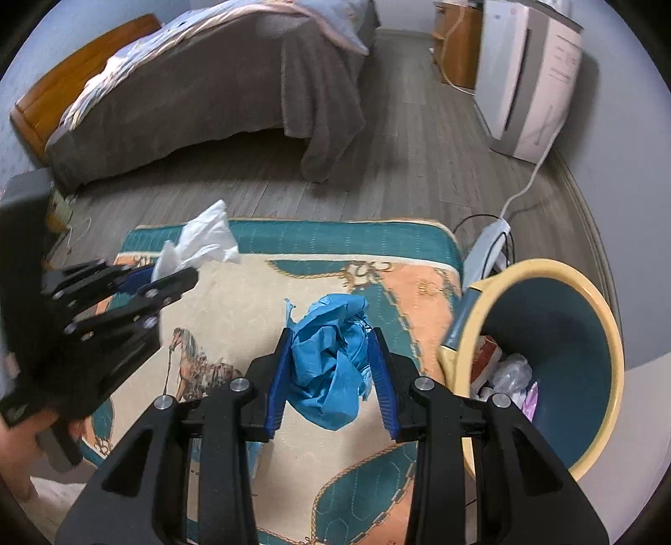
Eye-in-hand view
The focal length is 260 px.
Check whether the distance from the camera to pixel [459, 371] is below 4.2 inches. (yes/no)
No.

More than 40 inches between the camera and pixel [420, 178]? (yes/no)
No.

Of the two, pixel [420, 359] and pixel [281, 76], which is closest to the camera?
Pixel [420, 359].

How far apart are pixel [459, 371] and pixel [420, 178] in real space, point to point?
23.7 inches.

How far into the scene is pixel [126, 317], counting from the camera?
4.3 inches.

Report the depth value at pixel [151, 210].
29.5 inches.

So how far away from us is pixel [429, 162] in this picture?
26.9 inches.

